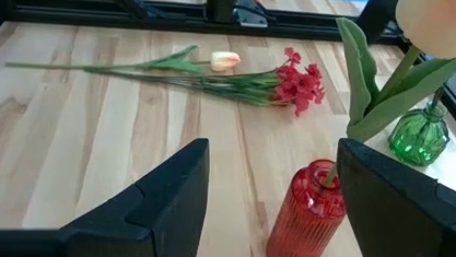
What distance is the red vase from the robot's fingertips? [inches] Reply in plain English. Approximately 7.7 inches.
